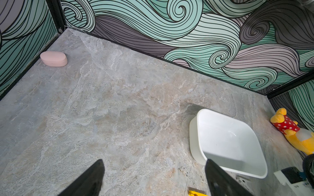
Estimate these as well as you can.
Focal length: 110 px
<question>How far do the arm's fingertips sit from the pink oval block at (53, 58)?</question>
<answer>Approx. 0.415 meters</answer>
